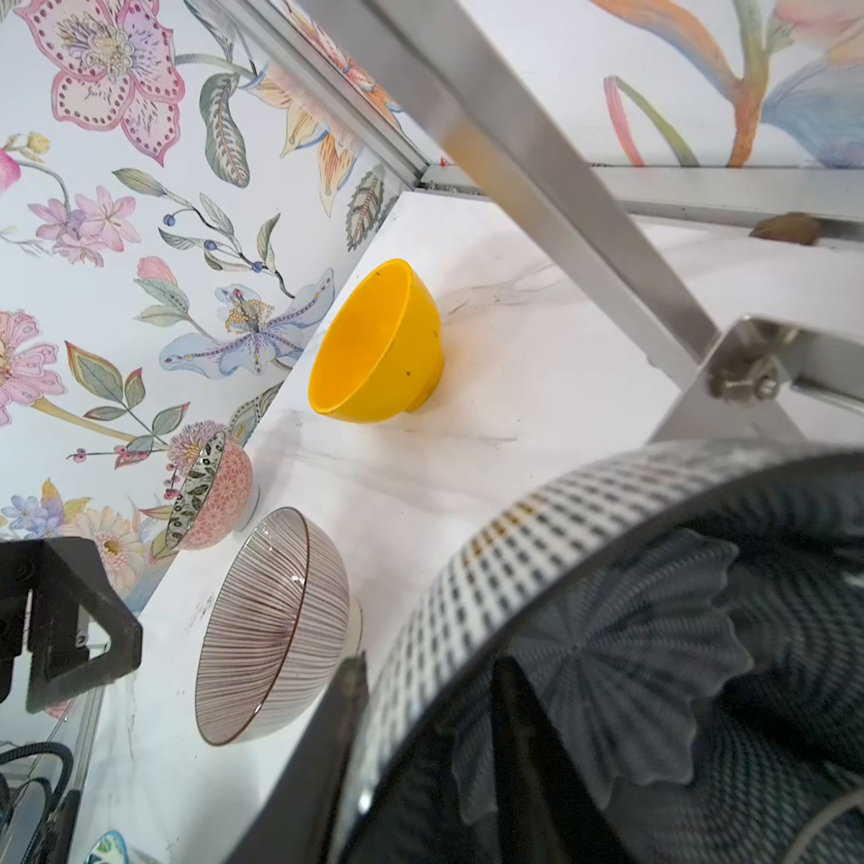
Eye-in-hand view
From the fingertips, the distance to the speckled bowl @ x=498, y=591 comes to 0.054 m.
